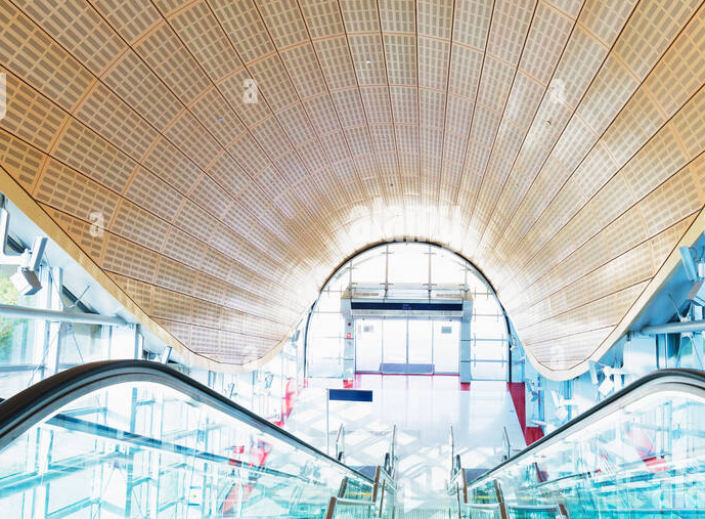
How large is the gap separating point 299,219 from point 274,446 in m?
14.2

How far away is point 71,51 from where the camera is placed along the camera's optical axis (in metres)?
9.62

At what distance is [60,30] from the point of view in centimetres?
922

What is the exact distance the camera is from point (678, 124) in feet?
29.1

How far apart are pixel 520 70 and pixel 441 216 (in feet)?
41.0

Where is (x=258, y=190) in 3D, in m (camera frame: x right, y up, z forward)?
(-2.24, 1.66, 16.59)

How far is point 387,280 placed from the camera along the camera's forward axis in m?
32.5

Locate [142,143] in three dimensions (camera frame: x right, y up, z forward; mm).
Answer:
(-3643, 2022, 12131)

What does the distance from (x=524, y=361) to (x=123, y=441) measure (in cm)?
2824

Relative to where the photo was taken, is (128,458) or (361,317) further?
(361,317)

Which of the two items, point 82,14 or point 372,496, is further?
point 372,496

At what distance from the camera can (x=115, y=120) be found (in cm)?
1123

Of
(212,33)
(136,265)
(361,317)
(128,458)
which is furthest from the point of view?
(361,317)

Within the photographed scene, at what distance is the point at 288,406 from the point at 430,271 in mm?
9848

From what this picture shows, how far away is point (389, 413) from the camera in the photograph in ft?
94.7

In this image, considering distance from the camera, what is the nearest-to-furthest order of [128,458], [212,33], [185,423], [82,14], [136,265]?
[128,458] < [185,423] < [82,14] < [212,33] < [136,265]

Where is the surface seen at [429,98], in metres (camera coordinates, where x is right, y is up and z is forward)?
(1.72, 3.52, 14.66)

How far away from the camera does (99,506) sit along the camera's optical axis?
404 centimetres

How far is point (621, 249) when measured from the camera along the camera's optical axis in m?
12.2

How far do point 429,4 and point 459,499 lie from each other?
30.7 ft

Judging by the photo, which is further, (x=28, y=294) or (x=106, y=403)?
(x=28, y=294)

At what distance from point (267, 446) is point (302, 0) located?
7.86 m

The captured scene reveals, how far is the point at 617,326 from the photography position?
13.0 meters
